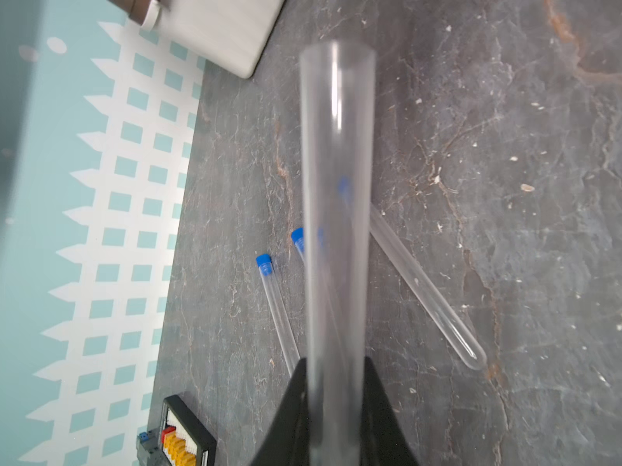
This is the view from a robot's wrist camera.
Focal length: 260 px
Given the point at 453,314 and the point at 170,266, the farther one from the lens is the point at 170,266.
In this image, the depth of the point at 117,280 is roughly 0.52 m.
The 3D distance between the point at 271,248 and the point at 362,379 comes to 0.26 m.
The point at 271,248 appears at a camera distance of 0.32 m.
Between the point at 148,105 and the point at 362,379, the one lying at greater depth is the point at 148,105.
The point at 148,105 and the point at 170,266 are 0.30 m apart.
